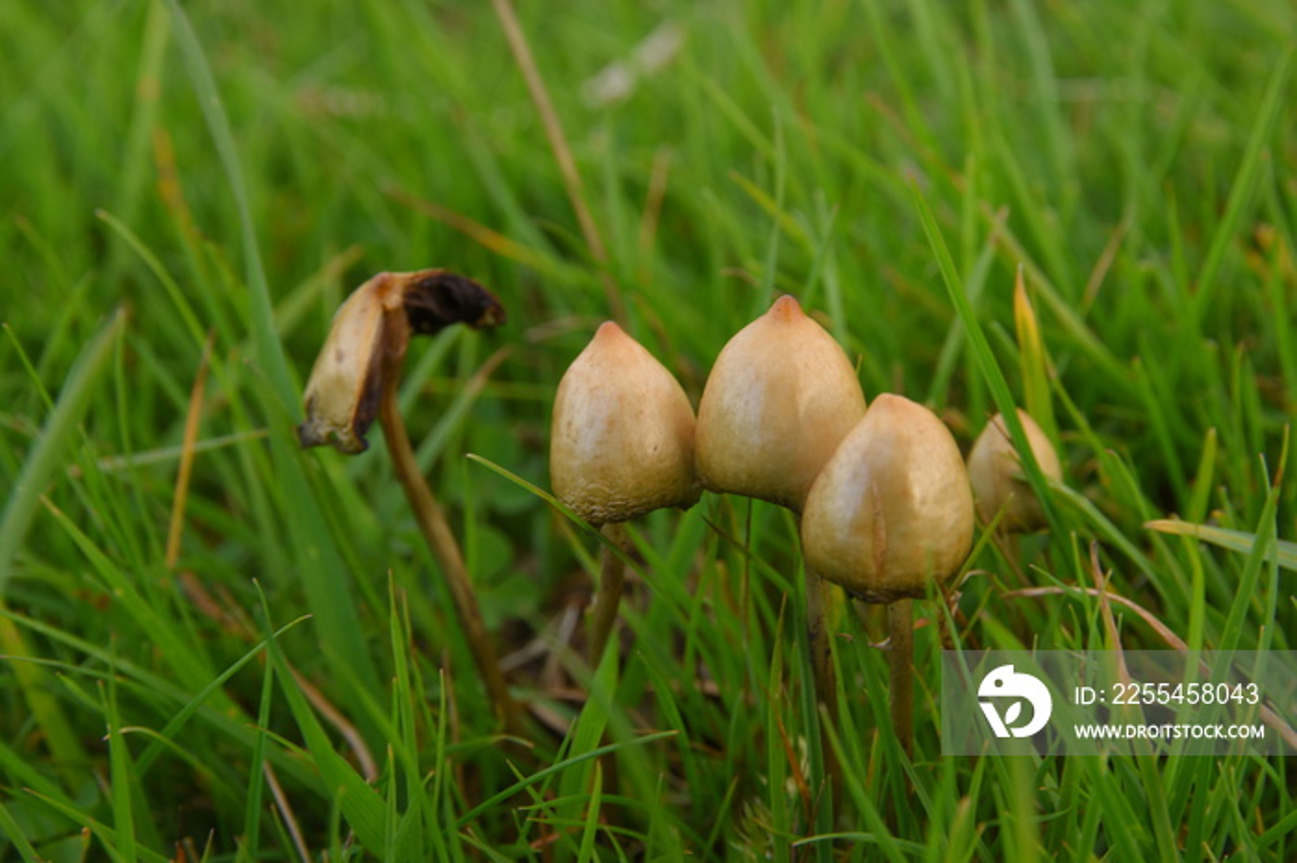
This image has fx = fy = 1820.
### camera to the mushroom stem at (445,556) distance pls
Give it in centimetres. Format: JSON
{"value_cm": 16.4}

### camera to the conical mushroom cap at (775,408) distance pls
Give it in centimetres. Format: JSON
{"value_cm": 13.6}

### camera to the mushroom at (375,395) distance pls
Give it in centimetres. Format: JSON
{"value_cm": 15.6}

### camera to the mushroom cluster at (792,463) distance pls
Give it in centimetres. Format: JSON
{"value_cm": 13.7}

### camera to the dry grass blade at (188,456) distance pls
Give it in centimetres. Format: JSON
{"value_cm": 18.3}

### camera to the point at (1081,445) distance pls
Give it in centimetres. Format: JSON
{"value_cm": 18.5}

